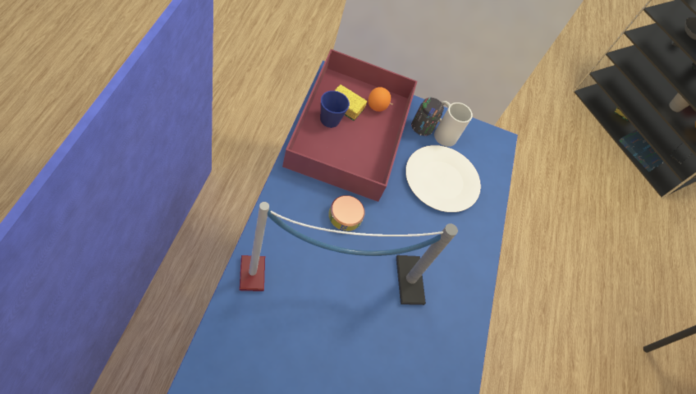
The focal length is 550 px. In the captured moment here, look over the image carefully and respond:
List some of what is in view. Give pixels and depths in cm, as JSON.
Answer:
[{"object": "plate", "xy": [443, 178], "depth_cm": 147.2}, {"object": "jar", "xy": [428, 116], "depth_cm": 146.9}, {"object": "mug", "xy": [451, 125], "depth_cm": 146.9}, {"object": "cup", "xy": [335, 105], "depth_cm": 148.0}]

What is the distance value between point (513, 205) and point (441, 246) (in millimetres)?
1559

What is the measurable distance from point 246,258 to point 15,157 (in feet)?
4.744

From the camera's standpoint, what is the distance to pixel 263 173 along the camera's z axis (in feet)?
7.701

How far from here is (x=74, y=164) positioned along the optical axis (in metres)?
1.106

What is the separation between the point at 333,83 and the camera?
156.3cm

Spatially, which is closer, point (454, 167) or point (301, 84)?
point (454, 167)

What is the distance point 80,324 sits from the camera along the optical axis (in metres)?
1.469

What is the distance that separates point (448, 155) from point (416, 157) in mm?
97

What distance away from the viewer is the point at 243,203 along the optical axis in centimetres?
225.4

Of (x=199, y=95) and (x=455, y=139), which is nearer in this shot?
(x=455, y=139)

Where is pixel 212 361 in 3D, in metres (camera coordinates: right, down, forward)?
(-0.275, 0.333, 1.107)

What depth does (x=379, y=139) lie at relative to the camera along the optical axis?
1495 mm

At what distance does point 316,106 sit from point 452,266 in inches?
22.33

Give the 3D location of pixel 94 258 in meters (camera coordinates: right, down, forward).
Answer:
(-0.647, 0.158, 1.396)

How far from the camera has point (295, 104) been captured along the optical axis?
8.468ft

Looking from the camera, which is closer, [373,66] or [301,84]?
[373,66]

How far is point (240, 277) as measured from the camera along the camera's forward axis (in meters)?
1.196
